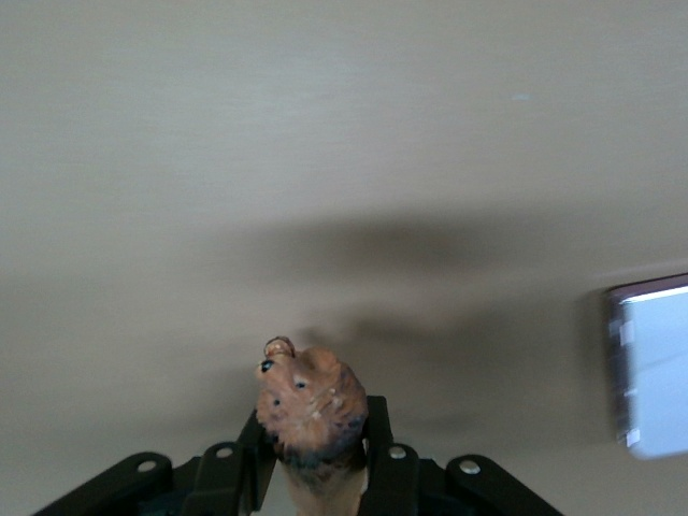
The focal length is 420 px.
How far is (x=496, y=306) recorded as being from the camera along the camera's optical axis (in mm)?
203

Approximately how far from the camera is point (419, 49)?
0.594 ft

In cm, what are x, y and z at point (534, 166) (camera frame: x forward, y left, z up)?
(19.1, -8.6, 4.4)

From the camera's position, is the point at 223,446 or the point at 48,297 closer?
the point at 223,446

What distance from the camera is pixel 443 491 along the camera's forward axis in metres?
0.11

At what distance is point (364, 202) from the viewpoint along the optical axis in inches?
7.64

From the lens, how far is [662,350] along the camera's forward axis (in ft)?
0.66

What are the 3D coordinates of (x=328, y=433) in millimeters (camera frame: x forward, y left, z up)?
(119, 5, -49)

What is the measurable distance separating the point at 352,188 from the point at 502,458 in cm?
16.1

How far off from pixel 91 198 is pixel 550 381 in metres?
0.24

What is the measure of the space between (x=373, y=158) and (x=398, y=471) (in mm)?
131

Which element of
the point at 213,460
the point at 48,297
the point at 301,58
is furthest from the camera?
the point at 48,297

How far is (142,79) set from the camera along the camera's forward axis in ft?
0.60

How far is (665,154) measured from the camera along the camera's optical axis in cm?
18.9

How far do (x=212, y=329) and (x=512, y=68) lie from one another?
185 mm

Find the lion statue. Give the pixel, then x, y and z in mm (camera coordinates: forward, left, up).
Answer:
[310,403], at (119, 11, -40)

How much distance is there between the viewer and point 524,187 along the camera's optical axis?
19.2 centimetres
